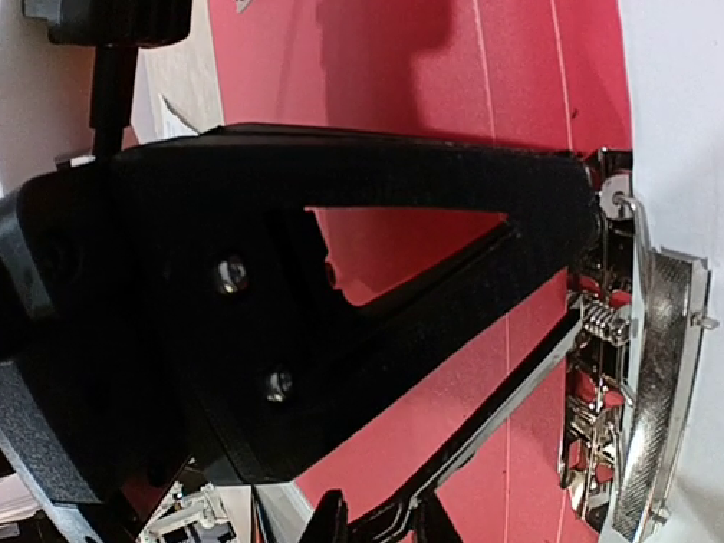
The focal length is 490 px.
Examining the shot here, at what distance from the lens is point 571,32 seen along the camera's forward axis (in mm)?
81

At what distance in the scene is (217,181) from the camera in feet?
0.236

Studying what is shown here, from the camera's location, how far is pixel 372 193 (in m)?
0.076

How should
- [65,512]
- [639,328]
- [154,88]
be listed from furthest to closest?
[154,88] > [639,328] > [65,512]

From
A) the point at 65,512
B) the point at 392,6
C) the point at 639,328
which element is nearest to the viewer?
the point at 65,512

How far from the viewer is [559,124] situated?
9.2 centimetres

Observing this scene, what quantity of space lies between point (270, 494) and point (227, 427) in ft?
2.261

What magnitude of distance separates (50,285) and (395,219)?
116 millimetres

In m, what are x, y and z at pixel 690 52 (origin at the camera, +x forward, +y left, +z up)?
(0.062, -0.054, 0.036)

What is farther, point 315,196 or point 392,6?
point 392,6

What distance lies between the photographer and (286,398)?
8.3 cm

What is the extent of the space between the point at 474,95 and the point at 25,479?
0.123 m

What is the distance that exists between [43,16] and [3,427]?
0.236 ft

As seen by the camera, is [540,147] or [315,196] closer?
[315,196]

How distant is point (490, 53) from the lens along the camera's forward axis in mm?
101

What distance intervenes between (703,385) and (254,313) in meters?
0.085

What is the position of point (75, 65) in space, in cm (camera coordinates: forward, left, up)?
(8.4, 6.0, 4.2)

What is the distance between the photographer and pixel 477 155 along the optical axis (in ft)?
0.250

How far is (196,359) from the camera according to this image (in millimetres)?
78

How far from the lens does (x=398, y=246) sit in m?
0.161

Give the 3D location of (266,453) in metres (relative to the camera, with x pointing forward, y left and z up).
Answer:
(0.084, 0.017, -0.033)

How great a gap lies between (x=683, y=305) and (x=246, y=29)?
22.8cm

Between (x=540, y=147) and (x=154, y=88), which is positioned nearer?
(x=540, y=147)
